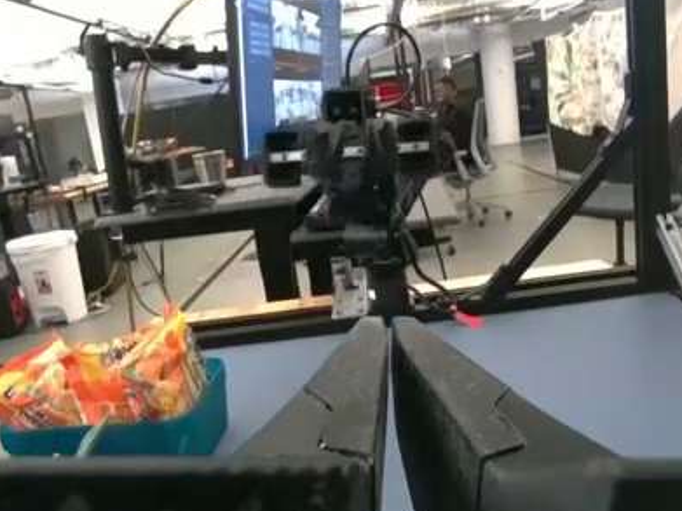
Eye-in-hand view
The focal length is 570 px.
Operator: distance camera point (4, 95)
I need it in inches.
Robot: Somewhere near 172.8 inches.
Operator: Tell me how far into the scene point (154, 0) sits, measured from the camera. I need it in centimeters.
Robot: 388.9 centimeters, roughly.
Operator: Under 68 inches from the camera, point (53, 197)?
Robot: no
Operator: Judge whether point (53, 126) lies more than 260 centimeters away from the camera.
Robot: yes
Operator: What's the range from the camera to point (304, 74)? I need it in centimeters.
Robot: It's about 130.4 centimeters away.
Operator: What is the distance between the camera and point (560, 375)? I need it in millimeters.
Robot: Looks like 579 millimeters.
